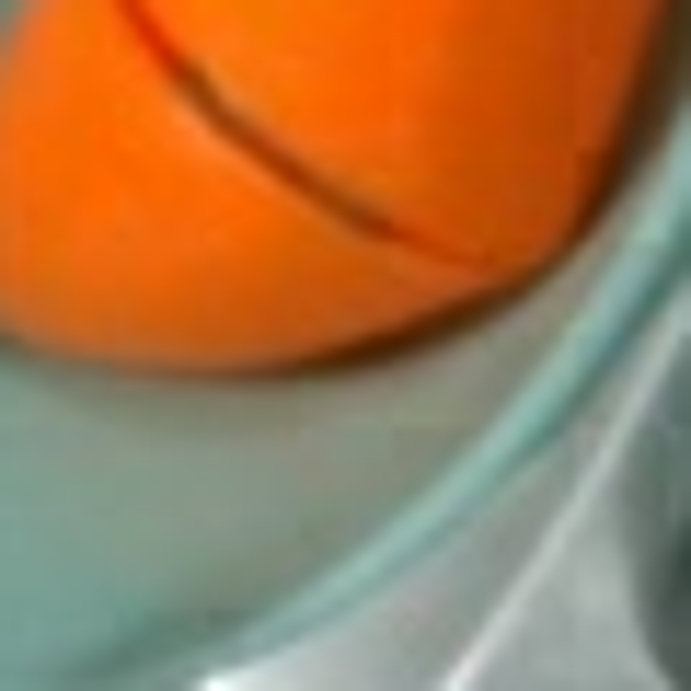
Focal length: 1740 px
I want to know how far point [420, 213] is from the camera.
Somewhere near 4.0 inches.

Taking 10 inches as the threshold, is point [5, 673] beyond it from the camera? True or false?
false

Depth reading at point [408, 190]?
Around 4.0 inches.

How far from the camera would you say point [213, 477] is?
4.5 inches, roughly.

